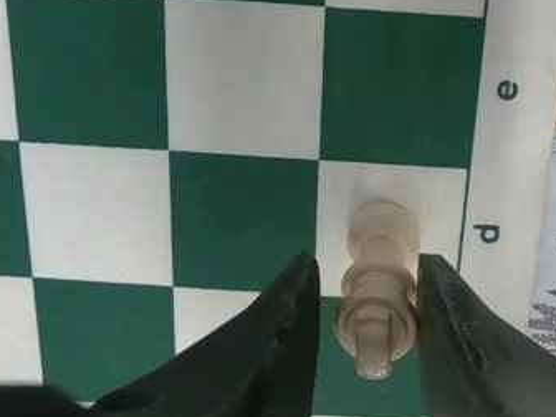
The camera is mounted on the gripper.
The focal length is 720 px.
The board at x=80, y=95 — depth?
around 17.8 centimeters

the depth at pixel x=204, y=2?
around 16.6 centimeters

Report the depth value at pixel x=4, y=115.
around 18.2 centimeters

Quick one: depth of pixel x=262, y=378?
around 8.3 centimeters

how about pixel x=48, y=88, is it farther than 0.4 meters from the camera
nope

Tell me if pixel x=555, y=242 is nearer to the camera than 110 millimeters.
nope

